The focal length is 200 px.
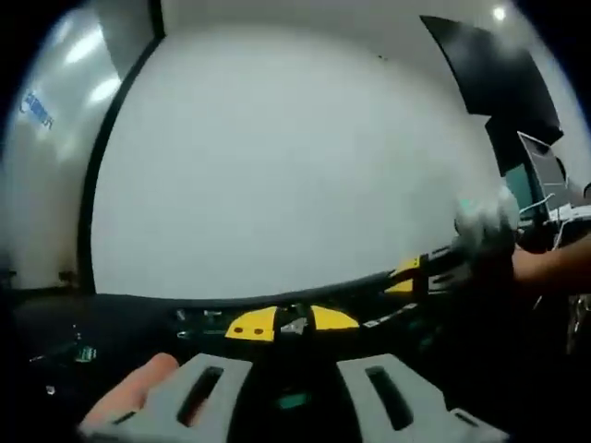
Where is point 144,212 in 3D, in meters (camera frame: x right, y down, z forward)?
(-0.530, -0.027, 0.513)

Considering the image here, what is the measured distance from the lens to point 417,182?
2.896 feet

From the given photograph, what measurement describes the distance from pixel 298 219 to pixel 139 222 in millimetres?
567

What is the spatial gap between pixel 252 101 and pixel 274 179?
1.234ft

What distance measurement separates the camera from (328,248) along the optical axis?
0.679m

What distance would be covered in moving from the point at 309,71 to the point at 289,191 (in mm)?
709

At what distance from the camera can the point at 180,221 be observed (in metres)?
0.551

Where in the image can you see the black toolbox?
(277, 309)

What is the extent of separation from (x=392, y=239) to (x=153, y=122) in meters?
1.129

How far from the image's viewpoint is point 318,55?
0.868 metres

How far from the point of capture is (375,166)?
80.7 centimetres

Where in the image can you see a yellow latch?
(331, 319)

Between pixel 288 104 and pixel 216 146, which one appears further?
pixel 288 104

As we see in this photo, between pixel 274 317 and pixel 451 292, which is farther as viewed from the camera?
pixel 451 292

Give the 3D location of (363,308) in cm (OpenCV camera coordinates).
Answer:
(10.4, 14.4, 28.4)

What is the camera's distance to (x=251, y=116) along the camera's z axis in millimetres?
679

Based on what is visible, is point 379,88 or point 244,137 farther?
point 379,88

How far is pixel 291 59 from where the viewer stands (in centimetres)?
80.1

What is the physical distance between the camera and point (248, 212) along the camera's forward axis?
62.2 cm
